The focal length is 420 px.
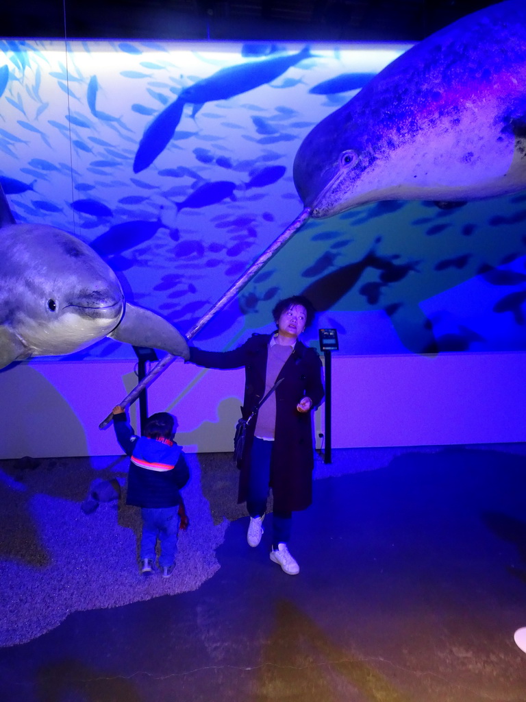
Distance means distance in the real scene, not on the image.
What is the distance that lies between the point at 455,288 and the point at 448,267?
0.79 ft

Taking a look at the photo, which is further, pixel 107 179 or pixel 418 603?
pixel 107 179

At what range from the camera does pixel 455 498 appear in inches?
127

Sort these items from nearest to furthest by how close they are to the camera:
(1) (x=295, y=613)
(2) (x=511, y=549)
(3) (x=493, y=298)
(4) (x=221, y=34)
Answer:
(1) (x=295, y=613), (2) (x=511, y=549), (4) (x=221, y=34), (3) (x=493, y=298)

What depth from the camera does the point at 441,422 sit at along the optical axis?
4293mm

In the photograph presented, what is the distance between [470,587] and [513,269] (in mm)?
3437

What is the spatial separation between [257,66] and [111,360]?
3009 millimetres

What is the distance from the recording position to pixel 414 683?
5.72ft

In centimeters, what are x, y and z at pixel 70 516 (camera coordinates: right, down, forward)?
(-140, 121, 307)

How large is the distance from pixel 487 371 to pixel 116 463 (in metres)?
3.76

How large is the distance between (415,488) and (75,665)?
2.59 metres

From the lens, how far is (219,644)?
1.93 m

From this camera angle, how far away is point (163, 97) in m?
3.90

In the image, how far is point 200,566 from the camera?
8.15 ft

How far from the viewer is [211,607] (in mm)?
2166

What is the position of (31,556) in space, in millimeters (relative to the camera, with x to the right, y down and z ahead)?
(-1428, 1267, 2600)

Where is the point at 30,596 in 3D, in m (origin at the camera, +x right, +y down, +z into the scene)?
(-1.24, 1.31, 2.25)

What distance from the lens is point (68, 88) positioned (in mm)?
3818

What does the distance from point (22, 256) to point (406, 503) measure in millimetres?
2957

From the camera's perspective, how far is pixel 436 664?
1827 mm

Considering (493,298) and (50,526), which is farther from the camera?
(493,298)

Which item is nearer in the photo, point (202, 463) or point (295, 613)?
point (295, 613)

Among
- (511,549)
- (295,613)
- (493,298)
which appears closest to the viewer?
(295,613)
